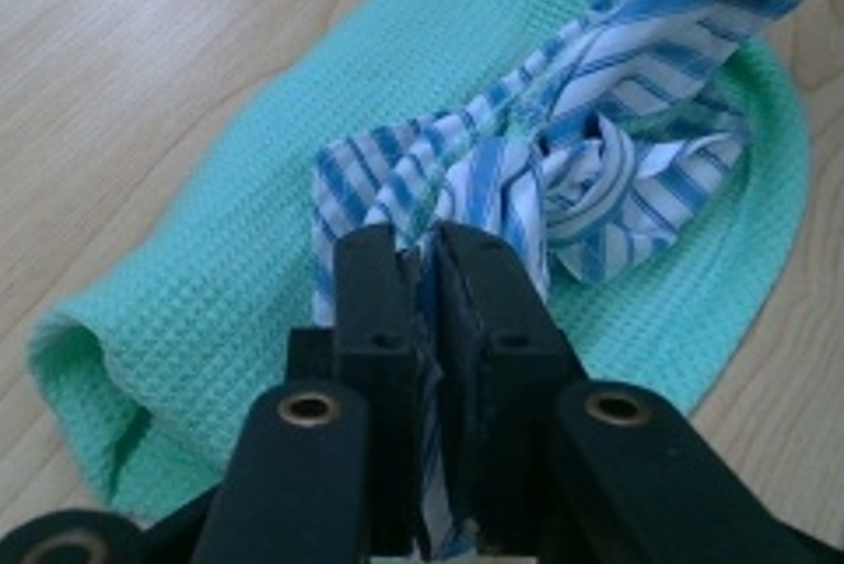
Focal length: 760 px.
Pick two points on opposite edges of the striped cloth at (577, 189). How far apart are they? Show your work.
True size ≈ 4.7 cm
Opposite edges: (502, 78), (627, 264)
Size in the image = √((627 − 502)² + (264 − 78)²) = 224 px
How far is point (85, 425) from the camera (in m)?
0.15
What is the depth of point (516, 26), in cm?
19.5
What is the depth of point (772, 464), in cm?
14.5
